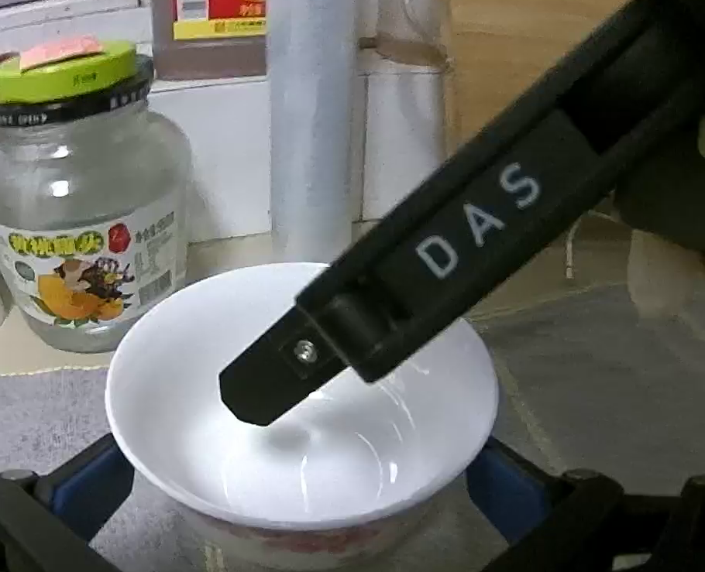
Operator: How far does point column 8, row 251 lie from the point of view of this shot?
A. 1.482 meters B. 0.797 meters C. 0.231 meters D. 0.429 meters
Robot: C. 0.231 meters
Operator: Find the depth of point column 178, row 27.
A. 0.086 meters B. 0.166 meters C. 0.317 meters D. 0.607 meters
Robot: C. 0.317 meters
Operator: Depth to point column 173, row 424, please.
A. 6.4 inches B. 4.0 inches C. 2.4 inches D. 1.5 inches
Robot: A. 6.4 inches
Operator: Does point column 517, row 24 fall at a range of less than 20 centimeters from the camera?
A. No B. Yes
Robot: A. No
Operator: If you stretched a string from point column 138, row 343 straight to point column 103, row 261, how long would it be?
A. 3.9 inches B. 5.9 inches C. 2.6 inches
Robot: A. 3.9 inches
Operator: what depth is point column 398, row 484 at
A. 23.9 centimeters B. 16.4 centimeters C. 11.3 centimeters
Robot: B. 16.4 centimeters
